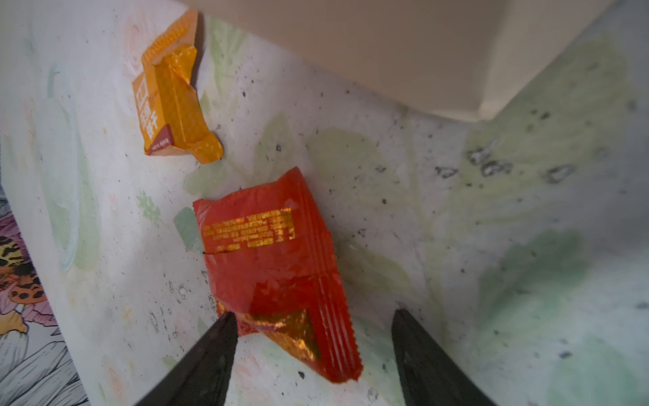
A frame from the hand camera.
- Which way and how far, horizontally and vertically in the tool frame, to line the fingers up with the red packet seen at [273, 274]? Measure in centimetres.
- Left 1.6 cm and up 2.1 cm
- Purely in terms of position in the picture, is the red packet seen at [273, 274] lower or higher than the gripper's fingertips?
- Higher
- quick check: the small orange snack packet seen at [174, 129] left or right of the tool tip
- Left
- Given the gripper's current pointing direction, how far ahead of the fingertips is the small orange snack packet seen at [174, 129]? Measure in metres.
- 0.065 m
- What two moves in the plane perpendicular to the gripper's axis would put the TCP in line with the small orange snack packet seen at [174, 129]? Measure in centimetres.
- Left 7.5 cm and up 6.2 cm
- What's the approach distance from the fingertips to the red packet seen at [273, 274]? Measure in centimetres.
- 0.6 cm
